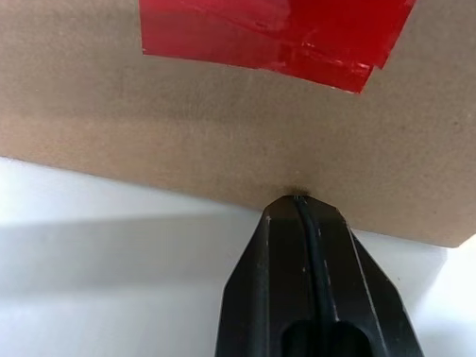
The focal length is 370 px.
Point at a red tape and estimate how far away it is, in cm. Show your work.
Location: (279, 9)
Opposite edges: (141, 25), (403, 25)
Apparent size = 403 - 141 = 262 px
True size: about 4.4 cm
Depth = focal length * true size / apparent size = 370 * 4.4 / 262 = 6.2 cm
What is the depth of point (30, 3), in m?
0.065
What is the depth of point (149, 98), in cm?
7.7
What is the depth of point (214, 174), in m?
0.093
